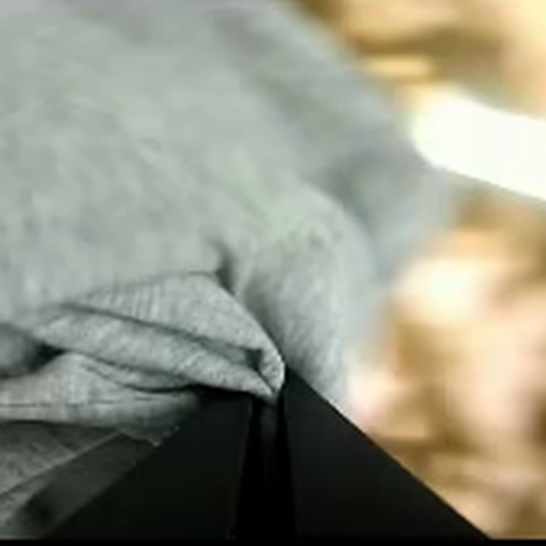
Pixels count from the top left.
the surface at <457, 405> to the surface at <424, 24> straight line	12 cm.
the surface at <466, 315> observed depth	24 cm.
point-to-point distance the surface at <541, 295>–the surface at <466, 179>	4 cm.
